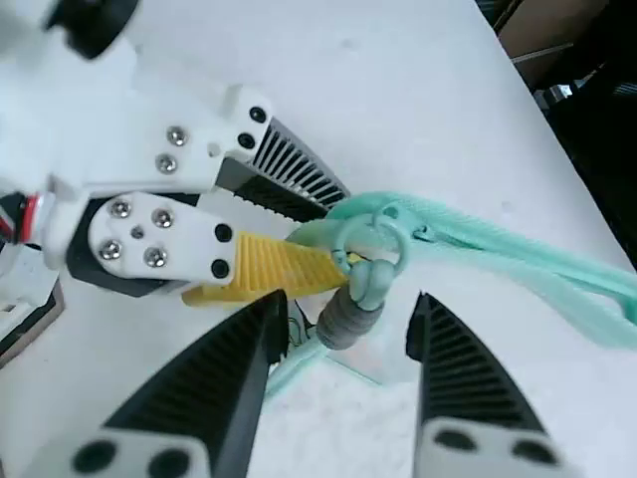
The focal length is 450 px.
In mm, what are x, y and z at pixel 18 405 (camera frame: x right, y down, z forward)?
(-175, 94, 252)

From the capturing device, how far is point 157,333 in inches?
11.40

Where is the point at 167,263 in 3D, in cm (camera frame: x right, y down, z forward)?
(-4.6, 0.7, 12.9)

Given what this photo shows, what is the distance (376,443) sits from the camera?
1.008ft

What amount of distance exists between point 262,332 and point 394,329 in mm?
239

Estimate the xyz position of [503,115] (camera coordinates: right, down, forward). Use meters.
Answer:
(0.183, -0.131, 0.473)

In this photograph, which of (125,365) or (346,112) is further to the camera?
(346,112)

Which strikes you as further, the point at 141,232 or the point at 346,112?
the point at 346,112

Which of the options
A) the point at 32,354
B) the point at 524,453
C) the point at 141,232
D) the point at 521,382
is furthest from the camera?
the point at 521,382

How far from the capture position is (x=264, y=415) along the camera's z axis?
0.292 meters

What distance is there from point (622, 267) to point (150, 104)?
0.468m

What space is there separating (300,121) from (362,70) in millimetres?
96

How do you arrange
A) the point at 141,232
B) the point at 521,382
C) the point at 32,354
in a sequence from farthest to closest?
1. the point at 521,382
2. the point at 32,354
3. the point at 141,232

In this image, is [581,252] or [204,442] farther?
[581,252]

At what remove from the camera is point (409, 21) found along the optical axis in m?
0.483

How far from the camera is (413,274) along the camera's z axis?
36.7 centimetres

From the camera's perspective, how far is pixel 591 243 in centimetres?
44.3

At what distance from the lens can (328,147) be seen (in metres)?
0.389

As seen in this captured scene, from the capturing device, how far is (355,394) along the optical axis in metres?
0.315

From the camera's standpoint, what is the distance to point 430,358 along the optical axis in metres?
0.105

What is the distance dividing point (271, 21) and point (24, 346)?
0.334 meters

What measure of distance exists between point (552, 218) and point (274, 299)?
387mm

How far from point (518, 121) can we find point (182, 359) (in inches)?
18.32
